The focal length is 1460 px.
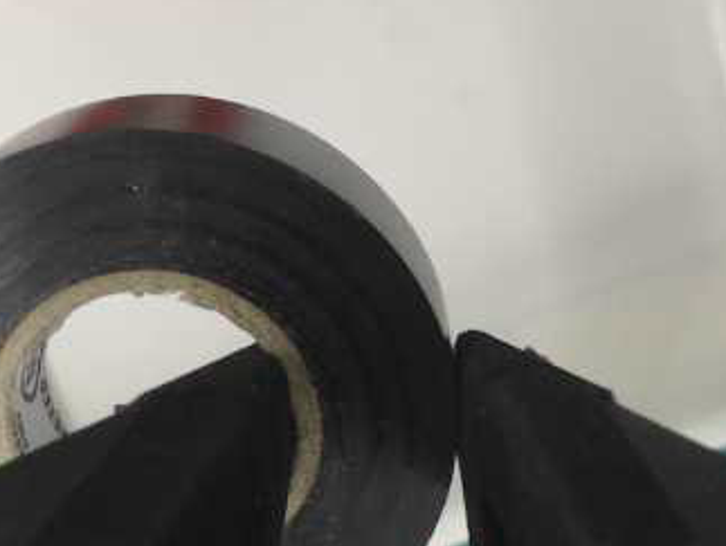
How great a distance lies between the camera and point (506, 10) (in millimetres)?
297

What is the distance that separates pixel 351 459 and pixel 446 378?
1.3cm

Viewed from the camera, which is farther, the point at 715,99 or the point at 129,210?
the point at 715,99

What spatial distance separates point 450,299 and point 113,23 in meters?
0.089

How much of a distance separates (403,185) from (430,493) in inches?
6.23

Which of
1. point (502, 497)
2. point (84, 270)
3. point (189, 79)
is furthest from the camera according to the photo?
point (189, 79)

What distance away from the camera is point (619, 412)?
0.409 ft

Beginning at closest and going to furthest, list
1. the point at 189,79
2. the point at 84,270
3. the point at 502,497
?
the point at 502,497
the point at 84,270
the point at 189,79

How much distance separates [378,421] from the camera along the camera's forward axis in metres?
0.147

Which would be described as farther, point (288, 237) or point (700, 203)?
point (700, 203)

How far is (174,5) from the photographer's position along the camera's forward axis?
0.289m

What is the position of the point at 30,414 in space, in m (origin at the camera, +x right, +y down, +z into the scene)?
(-0.036, 0.015, 0.156)

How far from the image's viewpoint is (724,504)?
99 millimetres

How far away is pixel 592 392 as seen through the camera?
5.21 inches

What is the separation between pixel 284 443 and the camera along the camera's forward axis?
144 mm

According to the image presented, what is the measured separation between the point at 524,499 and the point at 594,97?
0.199 meters

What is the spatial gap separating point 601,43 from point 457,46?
0.030m

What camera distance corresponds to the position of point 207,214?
5.64 inches

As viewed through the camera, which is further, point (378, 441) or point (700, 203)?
point (700, 203)

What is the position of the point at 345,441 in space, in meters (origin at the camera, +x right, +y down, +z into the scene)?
(-0.002, 0.017, 0.148)

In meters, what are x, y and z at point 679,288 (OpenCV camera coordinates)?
(0.068, 0.003, 0.311)

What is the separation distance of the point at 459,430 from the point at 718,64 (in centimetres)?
17.5

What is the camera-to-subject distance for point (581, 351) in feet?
1.011
